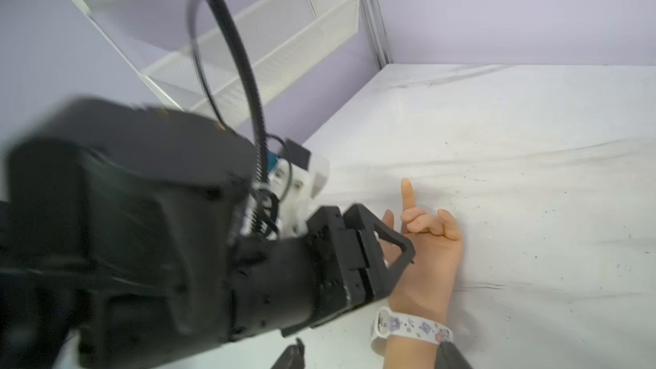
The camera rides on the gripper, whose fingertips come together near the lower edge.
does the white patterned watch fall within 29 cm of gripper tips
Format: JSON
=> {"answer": true}
